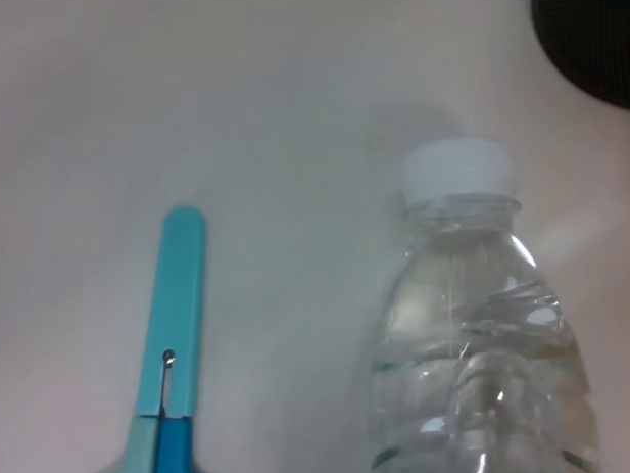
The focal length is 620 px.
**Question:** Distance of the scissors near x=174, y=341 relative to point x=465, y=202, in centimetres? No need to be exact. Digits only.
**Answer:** 10

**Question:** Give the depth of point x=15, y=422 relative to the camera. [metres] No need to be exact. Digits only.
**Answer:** 0.20

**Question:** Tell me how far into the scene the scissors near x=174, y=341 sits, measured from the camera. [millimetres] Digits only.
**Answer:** 200

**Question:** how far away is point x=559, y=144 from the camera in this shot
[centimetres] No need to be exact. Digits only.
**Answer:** 22

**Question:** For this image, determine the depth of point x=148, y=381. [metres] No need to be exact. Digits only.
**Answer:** 0.20

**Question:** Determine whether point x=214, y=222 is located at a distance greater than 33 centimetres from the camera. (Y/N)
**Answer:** N

